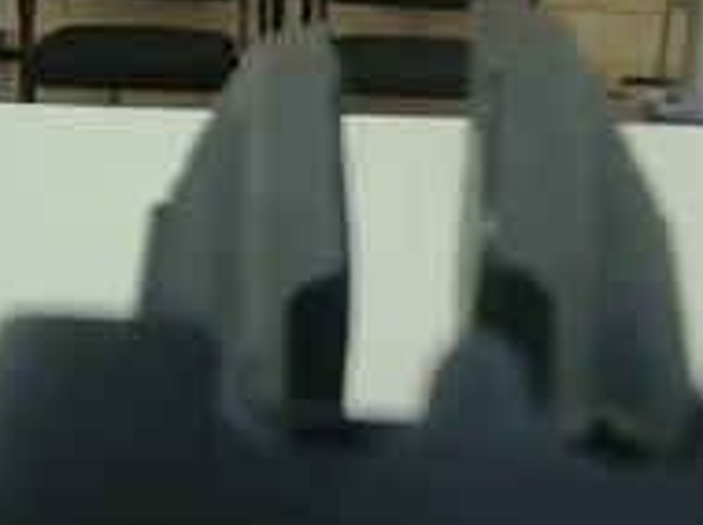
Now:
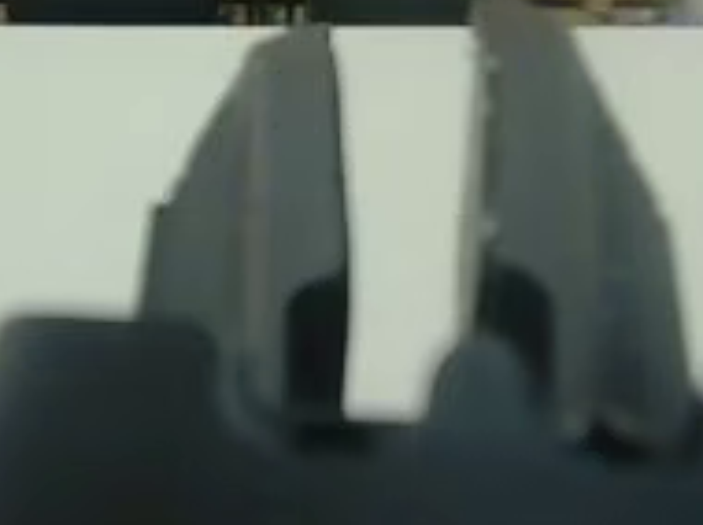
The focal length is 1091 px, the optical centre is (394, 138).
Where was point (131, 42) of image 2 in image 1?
[133, 125]
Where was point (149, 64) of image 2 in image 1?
[149, 150]
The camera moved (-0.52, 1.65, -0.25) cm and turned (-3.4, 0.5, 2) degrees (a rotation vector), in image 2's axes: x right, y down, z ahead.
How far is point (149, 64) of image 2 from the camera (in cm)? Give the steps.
In image 1: (149, 150)
Lens distortion: small
With the camera's turn undone = (149, 150) rotated by (3.4, -0.5, -2) degrees = (138, 94)
Shift in y = 94 - 64 = 30 px
Pixels from centre = 94 - 138 = -44 px
Depth = (focal length * move down - pixels from centre * move ahead) / shift = (1091 * 1.65 - (-44) * (-0.25)) / 30 = (1800.15 - 11) / 30 = 1789.15 / 30 = 59.6 cm
